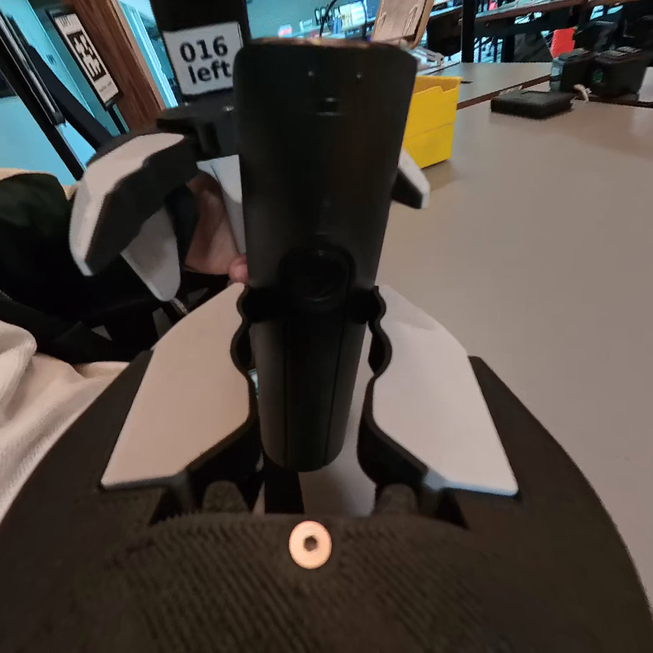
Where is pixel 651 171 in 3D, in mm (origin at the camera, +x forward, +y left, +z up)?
(367, -339, 165)

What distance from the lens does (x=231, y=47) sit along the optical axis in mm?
170

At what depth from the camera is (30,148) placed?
11.304 ft

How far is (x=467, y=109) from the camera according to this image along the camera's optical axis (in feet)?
2.26

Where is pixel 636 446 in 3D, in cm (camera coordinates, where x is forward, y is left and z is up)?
(18.3, -15.4, -5.9)

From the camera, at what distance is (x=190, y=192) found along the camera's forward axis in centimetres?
16.4

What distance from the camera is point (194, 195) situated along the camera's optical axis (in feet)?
0.55

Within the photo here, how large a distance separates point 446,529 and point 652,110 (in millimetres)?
687

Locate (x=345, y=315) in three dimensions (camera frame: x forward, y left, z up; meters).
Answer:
(0.116, -0.006, 0.005)

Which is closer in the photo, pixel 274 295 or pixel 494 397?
pixel 494 397

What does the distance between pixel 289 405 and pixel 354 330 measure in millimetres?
41

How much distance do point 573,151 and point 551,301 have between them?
310 mm

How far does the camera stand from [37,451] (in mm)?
186

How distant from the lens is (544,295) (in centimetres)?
27.1

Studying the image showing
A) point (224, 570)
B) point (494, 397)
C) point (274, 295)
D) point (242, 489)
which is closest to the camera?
point (224, 570)

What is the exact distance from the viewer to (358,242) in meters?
0.10

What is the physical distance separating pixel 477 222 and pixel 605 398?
0.22 metres

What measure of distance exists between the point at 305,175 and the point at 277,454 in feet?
0.41

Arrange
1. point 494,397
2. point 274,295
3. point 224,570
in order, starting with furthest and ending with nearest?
point 274,295 → point 494,397 → point 224,570

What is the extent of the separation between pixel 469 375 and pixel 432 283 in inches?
9.18

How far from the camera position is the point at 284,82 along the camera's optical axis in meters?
0.07

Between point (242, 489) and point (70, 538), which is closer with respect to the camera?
point (70, 538)
